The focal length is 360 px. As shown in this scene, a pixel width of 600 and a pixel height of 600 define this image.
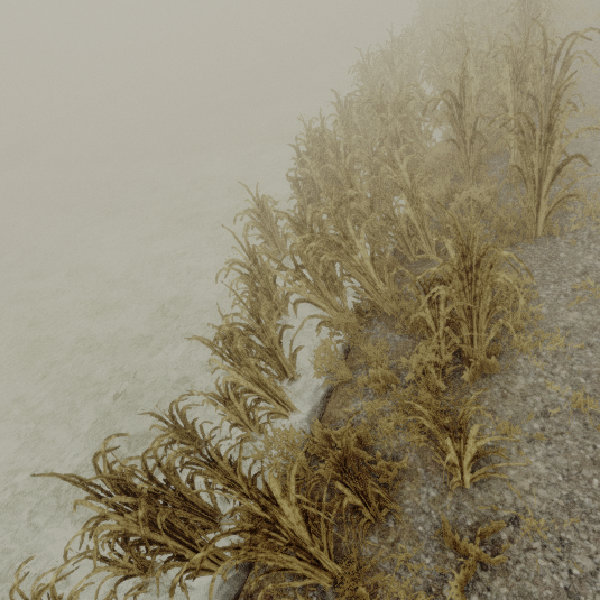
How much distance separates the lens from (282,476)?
3792 mm

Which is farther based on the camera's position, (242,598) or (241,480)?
(242,598)

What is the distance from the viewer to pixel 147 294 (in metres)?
8.74

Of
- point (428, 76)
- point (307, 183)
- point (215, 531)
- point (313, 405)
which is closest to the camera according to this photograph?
point (215, 531)

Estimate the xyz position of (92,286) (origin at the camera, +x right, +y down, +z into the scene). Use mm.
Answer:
(-6061, -403, 10261)

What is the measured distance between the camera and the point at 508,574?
270 cm

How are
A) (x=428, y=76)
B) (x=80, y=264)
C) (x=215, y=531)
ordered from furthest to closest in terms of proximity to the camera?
(x=80, y=264) → (x=428, y=76) → (x=215, y=531)

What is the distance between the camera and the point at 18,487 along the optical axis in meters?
5.61

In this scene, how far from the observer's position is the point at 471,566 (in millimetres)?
2662

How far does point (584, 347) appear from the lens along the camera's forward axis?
371 cm

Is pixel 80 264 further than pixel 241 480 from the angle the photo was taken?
Yes

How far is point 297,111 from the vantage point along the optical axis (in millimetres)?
16332

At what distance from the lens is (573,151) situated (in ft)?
20.1

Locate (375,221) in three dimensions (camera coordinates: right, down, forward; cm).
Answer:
(121, -128, 584)

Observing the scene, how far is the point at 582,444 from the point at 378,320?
2462mm

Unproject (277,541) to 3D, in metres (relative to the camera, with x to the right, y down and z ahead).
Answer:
(-0.15, 1.54, 2.33)

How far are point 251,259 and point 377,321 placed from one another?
199 cm

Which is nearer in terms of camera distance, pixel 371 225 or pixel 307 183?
pixel 371 225

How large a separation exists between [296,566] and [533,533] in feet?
5.96
